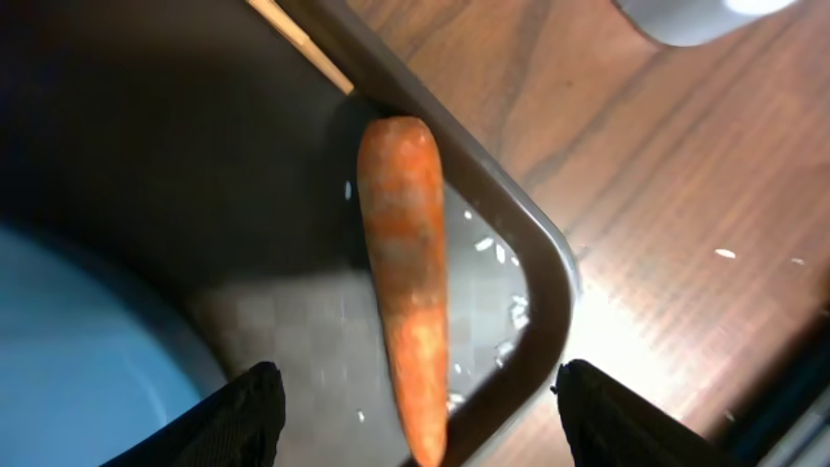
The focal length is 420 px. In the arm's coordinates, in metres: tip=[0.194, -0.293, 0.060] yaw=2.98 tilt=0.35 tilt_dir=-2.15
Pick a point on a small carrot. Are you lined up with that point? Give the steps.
Small carrot: pixel (405, 286)
Going straight down, the gripper lands at: (395, 320)
Error right in the image ≈ 0.002 m
Error up in the image ≈ 0.012 m
Image right, in the arm's axes = (cos(yaw), sin(yaw)) = (cos(2.98), sin(2.98)) = (-0.987, 0.161)
Image up, in the arm's axes = (-sin(yaw), cos(yaw)) = (-0.161, -0.987)
Move = error right · image right + error up · image up = 0.002 · (-0.987, 0.161) + 0.012 · (-0.161, -0.987) = (-0.004, -0.012) m
New position = tip + move = (0.194, -0.293) + (-0.004, -0.012) = (0.190, -0.305) m
Distance to move = √((-0.004)² + (-0.012)²) = 0.013 m
Lined up (within 0.02 m)? 0.013 < 0.02, so yes
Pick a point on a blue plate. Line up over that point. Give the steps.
Blue plate: pixel (78, 363)
Going straight down, the gripper lands at: (395, 320)
Error right in the image ≈ -0.106 m
Error up in the image ≈ -0.018 m
Image right, in the arm's axes = (cos(yaw), sin(yaw)) = (cos(2.98), sin(2.98)) = (-0.987, 0.161)
Image up, in the arm's axes = (-sin(yaw), cos(yaw)) = (-0.161, -0.987)
Move = error right · image right + error up · image up = -0.106 · (-0.987, 0.161) + (-0.018) · (-0.161, -0.987) = (0.108, 0.001) m
New position = tip + move = (0.194, -0.293) + (0.108, 0.001) = (0.302, -0.292) m
Distance to move = √(0.108² + 0.001²) = 0.108 m
Lined up before moving (within 0.02 m)? 0.108 ≥ 0.02, so no
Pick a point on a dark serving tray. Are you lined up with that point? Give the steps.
Dark serving tray: pixel (551, 265)
Going straight down, the gripper lands at: (395, 320)
Error right in the image ≈ 0.058 m
Error up in the image ≈ 0.015 m
Image right, in the arm's axes = (cos(yaw), sin(yaw)) = (cos(2.98), sin(2.98)) = (-0.987, 0.161)
Image up, in the arm's axes = (-sin(yaw), cos(yaw)) = (-0.161, -0.987)
Move = error right · image right + error up · image up = 0.058 · (-0.987, 0.161) + 0.015 · (-0.161, -0.987) = (-0.060, -0.005) m
New position = tip + move = (0.194, -0.293) + (-0.060, -0.005) = (0.134, -0.298) m
Distance to move = √((-0.060)² + (-0.005)²) = 0.060 m
Lined up (within 0.02 m)? 0.060 ≥ 0.02, so no
